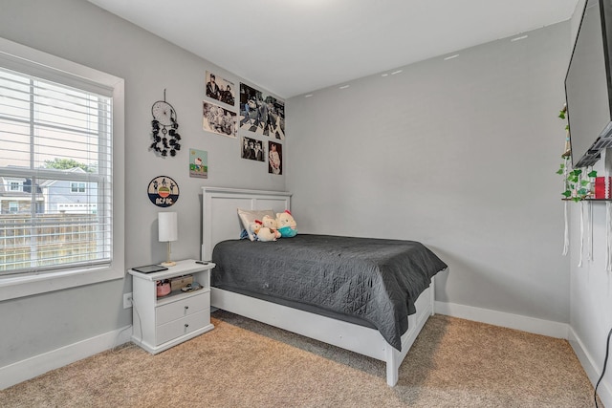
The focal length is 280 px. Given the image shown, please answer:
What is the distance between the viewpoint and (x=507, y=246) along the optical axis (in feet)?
7.96

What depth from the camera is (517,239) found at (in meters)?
2.39

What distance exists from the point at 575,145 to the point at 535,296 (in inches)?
55.9

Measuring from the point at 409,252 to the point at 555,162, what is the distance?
4.59 feet

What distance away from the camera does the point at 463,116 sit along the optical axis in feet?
8.58

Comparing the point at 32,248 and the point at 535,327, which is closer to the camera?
the point at 32,248

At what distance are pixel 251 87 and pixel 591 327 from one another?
360cm

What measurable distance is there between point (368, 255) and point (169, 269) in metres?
1.53

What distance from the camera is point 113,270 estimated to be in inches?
81.7

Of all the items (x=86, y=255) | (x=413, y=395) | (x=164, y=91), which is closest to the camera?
(x=413, y=395)

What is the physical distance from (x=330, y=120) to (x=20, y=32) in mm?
2694

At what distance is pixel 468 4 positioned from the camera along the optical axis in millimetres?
2037

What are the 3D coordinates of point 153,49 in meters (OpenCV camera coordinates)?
(-1.31, -1.33, 2.38)

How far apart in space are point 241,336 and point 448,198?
2257mm

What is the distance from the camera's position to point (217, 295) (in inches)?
102

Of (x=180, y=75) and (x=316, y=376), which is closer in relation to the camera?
(x=316, y=376)

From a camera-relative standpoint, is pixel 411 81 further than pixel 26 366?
Yes

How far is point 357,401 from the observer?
150 centimetres

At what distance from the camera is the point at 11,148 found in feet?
5.39

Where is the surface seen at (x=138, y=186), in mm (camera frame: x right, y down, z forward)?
(-1367, -140, 2260)

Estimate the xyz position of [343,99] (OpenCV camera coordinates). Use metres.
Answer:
(0.45, -1.25, 3.33)

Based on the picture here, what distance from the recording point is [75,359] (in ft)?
6.21

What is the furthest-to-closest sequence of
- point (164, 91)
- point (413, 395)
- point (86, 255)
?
point (164, 91) > point (86, 255) > point (413, 395)
